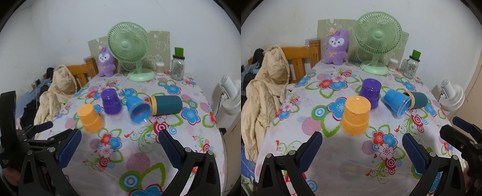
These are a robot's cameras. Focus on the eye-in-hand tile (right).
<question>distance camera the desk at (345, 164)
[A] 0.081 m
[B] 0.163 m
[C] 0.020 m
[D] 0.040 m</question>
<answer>B</answer>
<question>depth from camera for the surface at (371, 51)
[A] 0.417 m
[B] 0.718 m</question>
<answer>A</answer>
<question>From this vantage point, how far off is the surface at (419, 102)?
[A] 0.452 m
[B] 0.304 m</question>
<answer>B</answer>
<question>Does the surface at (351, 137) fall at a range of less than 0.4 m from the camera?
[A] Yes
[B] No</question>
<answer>A</answer>
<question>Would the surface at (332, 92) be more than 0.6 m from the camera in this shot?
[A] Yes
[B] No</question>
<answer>B</answer>
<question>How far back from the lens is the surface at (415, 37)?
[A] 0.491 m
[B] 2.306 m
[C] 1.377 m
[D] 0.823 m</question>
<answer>A</answer>
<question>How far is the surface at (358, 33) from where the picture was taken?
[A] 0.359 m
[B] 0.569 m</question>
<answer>A</answer>
